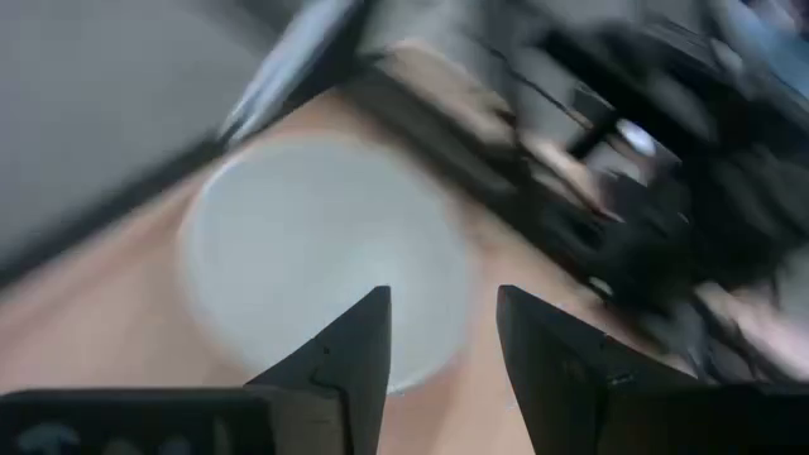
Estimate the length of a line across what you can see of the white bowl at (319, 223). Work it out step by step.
Actual size ≈ 14.8 cm
Opposite edges: (181, 239), (468, 278)
Size in the image = √((468 - 181)² + (278 - 239)²) = 290 px
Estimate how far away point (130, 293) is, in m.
0.221
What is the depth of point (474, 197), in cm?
39.0
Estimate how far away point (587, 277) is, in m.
0.379
